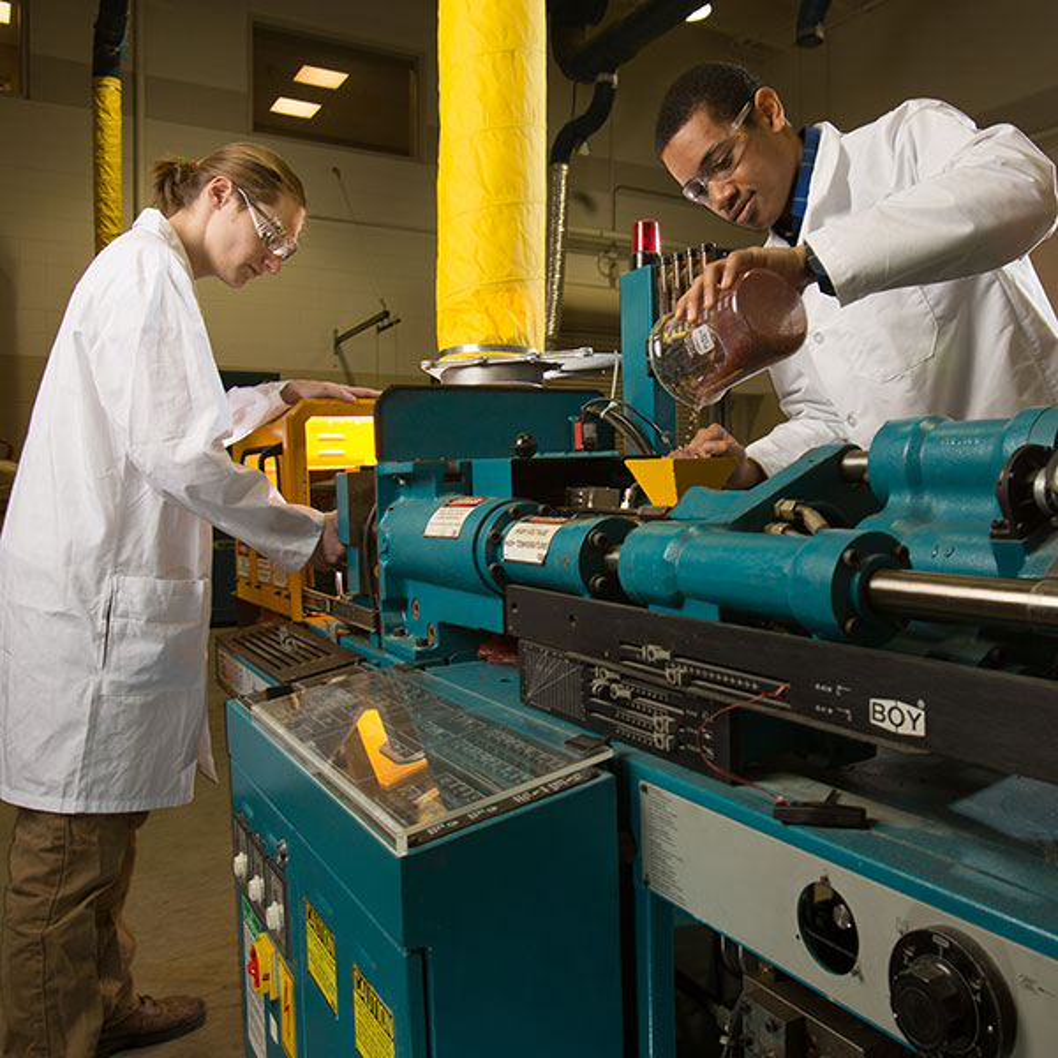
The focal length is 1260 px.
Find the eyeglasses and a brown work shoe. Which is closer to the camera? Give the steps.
Eyeglasses: at (720, 159), depth ≈ 175.6 cm
Brown work shoe: at (152, 1023), depth ≈ 209.3 cm
Comparison: 175.6 < 209.3
Closer to the camera: eyeglasses
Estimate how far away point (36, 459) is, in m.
1.76
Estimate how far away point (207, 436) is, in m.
1.72
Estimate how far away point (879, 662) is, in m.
1.13
